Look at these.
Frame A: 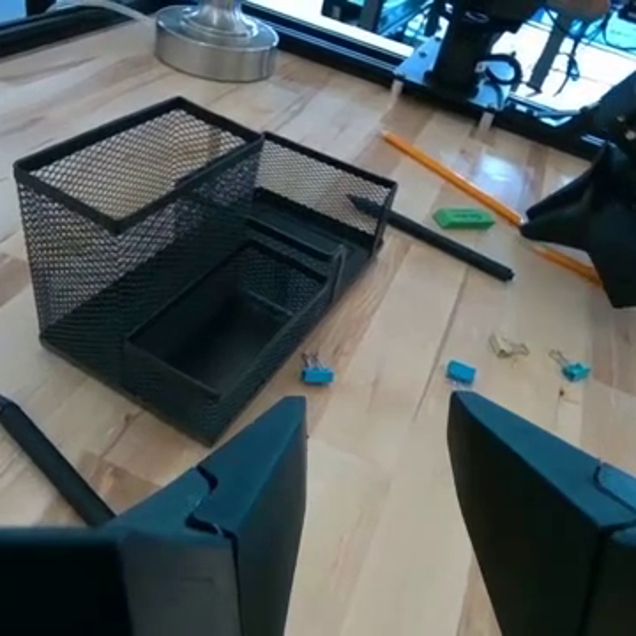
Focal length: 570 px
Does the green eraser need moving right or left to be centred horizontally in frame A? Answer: Left
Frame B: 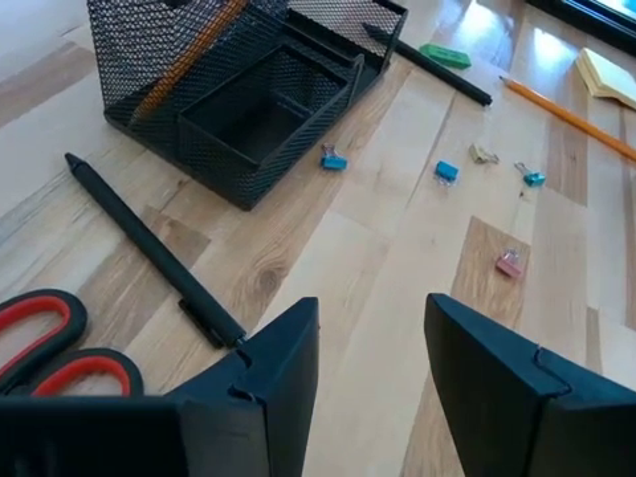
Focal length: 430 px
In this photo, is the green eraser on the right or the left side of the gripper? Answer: Right
